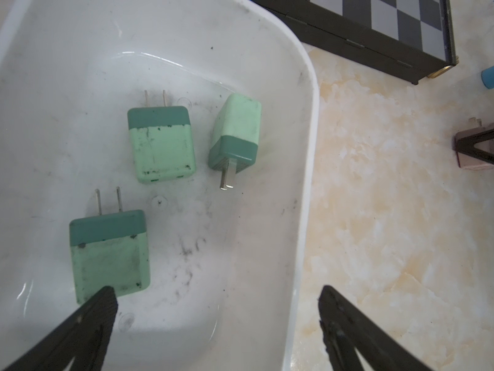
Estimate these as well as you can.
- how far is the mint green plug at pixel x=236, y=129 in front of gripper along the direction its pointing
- 0.076 meters
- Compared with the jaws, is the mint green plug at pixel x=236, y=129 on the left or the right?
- right
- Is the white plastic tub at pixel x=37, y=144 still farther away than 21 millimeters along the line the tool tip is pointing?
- yes
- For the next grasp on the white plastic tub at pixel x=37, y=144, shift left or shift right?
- left
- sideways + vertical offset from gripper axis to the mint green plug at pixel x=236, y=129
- right 0.011 meters, up 0.055 meters
